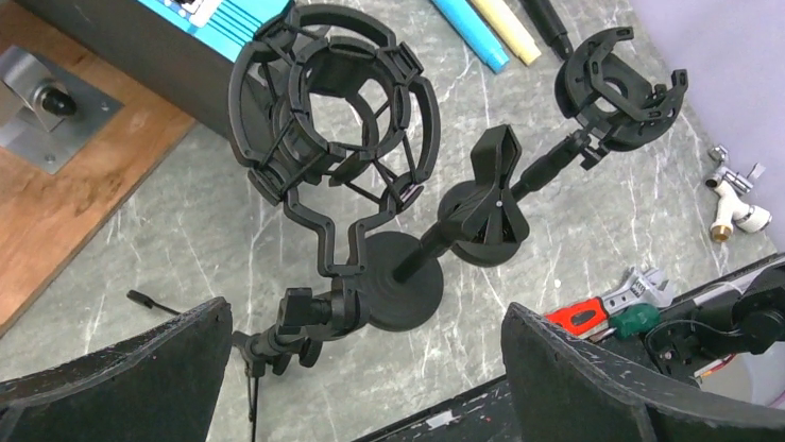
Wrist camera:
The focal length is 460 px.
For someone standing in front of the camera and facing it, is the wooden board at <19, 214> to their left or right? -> right
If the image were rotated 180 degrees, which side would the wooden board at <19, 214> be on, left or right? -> right
